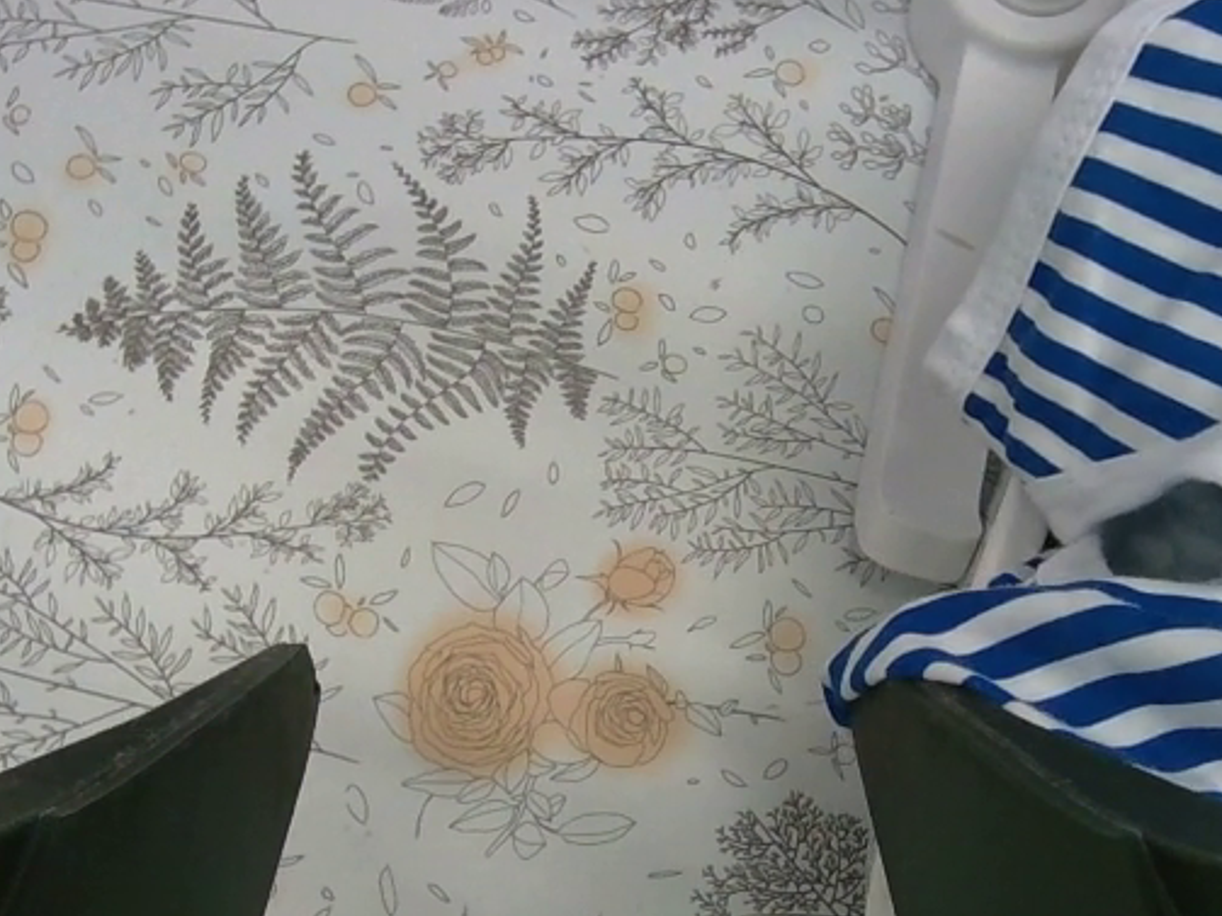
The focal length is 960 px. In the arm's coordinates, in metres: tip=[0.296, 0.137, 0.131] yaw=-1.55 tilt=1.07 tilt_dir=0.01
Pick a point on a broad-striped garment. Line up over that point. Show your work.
Broad-striped garment: at (1157, 329)
Going straight down, the gripper lands at: (575, 697)
Error right in the image: about 0.104 m
Error up in the image: about 0.061 m
Image right, in the arm's axes = (cos(yaw), sin(yaw)) = (cos(-1.55), sin(-1.55)) = (0.021, -1.000)
Image up, in the arm's axes = (-sin(yaw), cos(yaw)) = (1.000, 0.021)
Move = error right * image right + error up * image up = 0.104 * (0.021, -1.000) + 0.061 * (1.000, 0.021) = (0.063, -0.103) m
Target = tip + move = (0.296, 0.137) + (0.063, -0.103) = (0.359, 0.034) m
Distance to move = sqrt(0.063^2 + (-0.103)^2) = 0.121 m
Lined up before moving (within 0.02 m)? 0.121 >= 0.02, so no
